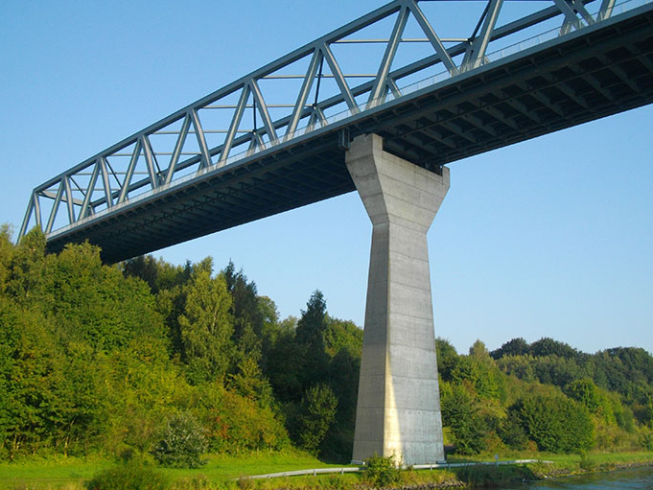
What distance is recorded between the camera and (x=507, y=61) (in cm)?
2861

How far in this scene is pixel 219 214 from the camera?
169 ft

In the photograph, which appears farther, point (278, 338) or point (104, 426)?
point (278, 338)

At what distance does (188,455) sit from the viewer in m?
33.3

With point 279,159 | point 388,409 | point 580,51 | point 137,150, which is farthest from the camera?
point 137,150

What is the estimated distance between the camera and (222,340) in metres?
49.2

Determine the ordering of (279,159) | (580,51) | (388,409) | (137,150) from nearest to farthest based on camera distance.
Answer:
(580,51) → (388,409) → (279,159) → (137,150)

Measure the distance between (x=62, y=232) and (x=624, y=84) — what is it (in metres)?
49.1

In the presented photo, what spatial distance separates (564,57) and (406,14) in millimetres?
10352

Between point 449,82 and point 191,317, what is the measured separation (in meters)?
29.9

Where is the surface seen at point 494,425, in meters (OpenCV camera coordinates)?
(16.30, 17.50, 62.28)

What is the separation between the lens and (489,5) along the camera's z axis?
31363mm

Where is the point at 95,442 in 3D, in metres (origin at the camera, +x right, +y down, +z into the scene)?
(-12.23, 10.46, 34.56)

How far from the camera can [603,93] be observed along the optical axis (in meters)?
31.4

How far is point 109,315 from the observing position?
49.7m

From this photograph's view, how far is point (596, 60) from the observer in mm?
29038

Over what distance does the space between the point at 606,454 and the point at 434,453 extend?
139 ft

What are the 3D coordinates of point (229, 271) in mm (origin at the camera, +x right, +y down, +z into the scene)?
(-8809, 2443, 59076)

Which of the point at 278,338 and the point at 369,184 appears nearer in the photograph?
the point at 369,184

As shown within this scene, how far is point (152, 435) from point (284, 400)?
61.8 feet

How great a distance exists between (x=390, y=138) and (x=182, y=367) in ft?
79.7

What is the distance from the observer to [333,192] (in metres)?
45.6

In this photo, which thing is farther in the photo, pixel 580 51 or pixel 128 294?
pixel 128 294
